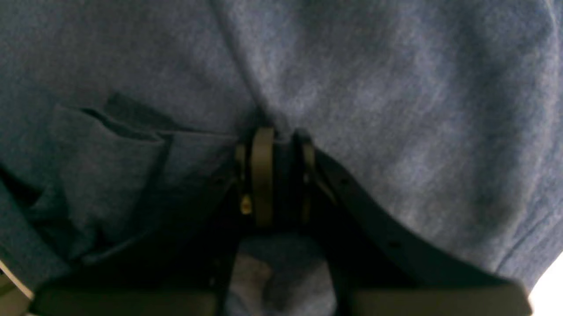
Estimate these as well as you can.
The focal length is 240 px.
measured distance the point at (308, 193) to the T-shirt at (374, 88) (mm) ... 58
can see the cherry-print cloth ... Nope.
